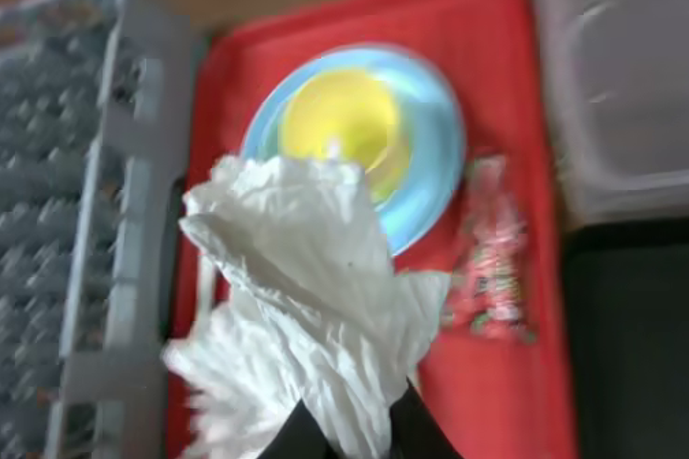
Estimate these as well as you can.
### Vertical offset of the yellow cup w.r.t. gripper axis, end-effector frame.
up by 0.3 in

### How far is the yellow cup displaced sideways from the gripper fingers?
left by 0.4 in

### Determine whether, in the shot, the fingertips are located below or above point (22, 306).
below

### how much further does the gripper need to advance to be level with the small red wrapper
7.3 in

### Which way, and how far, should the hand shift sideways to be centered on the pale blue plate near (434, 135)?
right by 2.0 in

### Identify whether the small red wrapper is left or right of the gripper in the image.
right

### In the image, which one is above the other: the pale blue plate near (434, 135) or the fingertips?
the pale blue plate near (434, 135)

